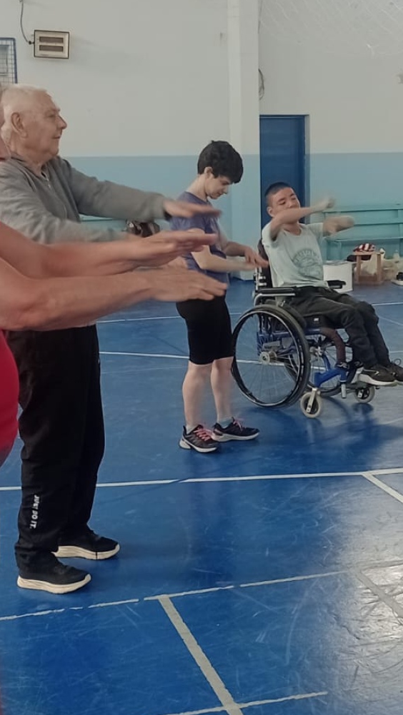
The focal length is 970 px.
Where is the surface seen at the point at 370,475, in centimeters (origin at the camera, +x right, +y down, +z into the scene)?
(68, 48, 390)

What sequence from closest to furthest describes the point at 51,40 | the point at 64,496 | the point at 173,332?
the point at 64,496 < the point at 173,332 < the point at 51,40

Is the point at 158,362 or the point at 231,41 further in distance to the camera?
the point at 231,41

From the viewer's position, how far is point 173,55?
9.66m

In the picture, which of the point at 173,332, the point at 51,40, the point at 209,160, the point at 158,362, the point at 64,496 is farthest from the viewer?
the point at 51,40

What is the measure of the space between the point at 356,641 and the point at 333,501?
1090 mm

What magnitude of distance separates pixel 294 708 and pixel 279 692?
3.0 inches

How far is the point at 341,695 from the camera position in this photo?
2296 millimetres

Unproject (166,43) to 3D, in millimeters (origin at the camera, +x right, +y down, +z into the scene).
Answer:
(-345, -3137, 9617)

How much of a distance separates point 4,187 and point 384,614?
5.07 ft

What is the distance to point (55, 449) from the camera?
2864mm

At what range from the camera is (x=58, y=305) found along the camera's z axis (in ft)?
5.09

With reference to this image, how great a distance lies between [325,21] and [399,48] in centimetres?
94

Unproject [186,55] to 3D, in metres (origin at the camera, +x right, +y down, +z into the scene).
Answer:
(-0.15, -3.05, 9.70)

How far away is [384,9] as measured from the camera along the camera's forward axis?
9.96 m

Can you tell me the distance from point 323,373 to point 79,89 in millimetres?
5585

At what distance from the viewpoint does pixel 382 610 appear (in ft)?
8.91

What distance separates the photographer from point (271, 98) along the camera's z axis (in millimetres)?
10074

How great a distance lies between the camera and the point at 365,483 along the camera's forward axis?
380 cm

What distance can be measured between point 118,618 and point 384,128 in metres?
8.72

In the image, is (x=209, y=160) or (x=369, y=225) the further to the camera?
(x=369, y=225)

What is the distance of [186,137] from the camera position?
9.86 meters

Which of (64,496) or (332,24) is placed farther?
(332,24)
